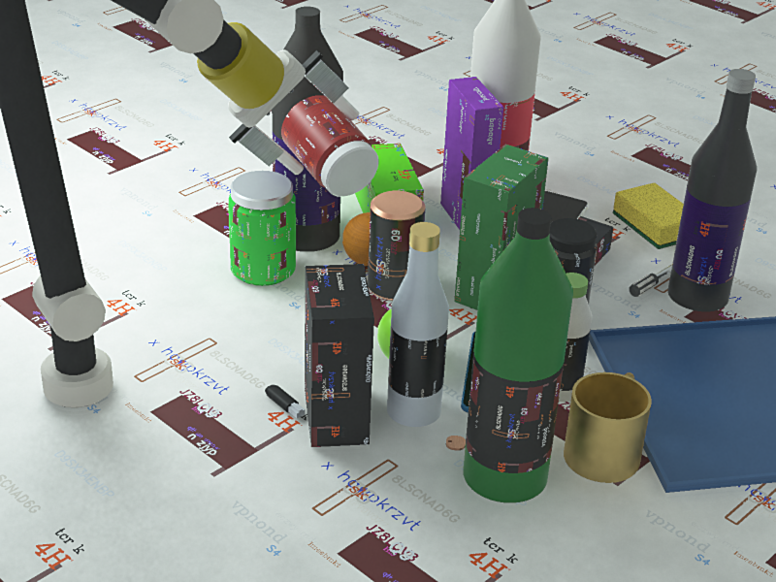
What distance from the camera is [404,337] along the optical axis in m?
1.40

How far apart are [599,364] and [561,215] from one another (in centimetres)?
32.2

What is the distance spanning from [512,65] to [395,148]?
0.661 ft

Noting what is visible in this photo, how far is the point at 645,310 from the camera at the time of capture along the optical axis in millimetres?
1661

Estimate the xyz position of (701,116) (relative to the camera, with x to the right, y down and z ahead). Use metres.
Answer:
(0.491, -0.273, 2.115)

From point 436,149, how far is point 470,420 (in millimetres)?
728

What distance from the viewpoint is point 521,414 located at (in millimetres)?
1302

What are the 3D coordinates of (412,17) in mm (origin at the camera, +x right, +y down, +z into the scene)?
(44, -485, 2402)

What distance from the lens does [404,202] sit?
161.7cm

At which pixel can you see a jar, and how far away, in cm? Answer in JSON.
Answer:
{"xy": [330, 145], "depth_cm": 146.2}

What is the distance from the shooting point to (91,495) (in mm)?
1352

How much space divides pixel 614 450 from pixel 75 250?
1.922ft

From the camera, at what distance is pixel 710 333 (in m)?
1.62

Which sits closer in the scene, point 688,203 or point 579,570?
point 579,570

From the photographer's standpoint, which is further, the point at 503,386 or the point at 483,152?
the point at 483,152

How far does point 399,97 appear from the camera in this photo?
2.13m

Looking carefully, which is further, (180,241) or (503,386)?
(180,241)

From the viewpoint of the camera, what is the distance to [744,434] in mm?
1466
